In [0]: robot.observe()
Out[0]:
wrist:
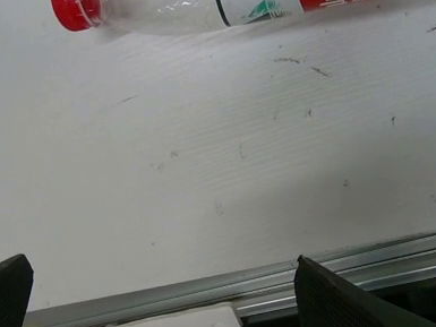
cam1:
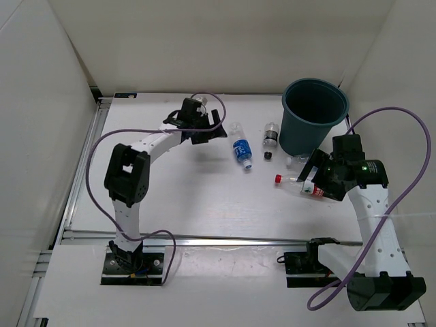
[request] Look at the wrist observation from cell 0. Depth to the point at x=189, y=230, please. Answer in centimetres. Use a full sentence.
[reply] The camera sees the point at x=189, y=230 at a depth of 34.7 cm.
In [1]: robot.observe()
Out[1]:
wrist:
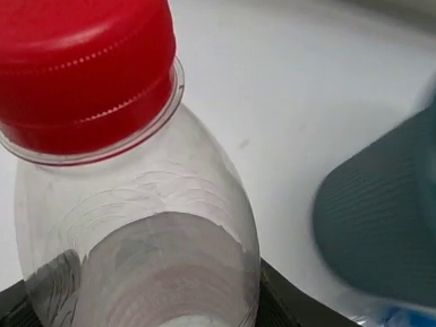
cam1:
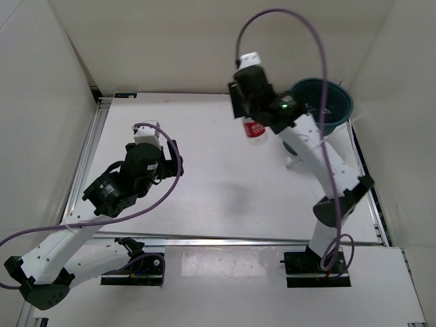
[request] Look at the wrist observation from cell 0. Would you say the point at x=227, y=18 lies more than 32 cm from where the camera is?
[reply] No
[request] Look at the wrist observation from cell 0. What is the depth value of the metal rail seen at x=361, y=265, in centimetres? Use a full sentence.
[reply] The metal rail seen at x=361, y=265 is at a depth of 33.1 cm.
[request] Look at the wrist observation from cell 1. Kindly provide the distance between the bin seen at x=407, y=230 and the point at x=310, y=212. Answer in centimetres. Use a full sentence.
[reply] The direct distance between the bin seen at x=407, y=230 and the point at x=310, y=212 works out to 20.4 cm.
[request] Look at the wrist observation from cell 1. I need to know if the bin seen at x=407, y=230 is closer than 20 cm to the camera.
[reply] No
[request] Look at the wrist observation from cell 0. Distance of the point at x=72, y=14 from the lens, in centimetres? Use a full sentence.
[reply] Relative to the camera, the point at x=72, y=14 sits at a depth of 26.4 cm.
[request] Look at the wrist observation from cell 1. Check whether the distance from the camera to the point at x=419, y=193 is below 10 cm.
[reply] No
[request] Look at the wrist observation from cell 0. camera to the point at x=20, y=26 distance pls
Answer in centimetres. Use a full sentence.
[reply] Judging by eye, the point at x=20, y=26 is 31.8 cm from the camera.
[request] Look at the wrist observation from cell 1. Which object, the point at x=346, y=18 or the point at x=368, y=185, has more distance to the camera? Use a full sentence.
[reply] Between the point at x=346, y=18 and the point at x=368, y=185, the object deeper in the scene is the point at x=346, y=18.
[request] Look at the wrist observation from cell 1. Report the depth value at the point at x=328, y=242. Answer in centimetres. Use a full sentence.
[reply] The range from the camera to the point at x=328, y=242 is 47.7 cm.
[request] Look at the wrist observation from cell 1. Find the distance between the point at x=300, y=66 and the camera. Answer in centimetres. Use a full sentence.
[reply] The point at x=300, y=66 lies at roughly 56.9 cm from the camera.
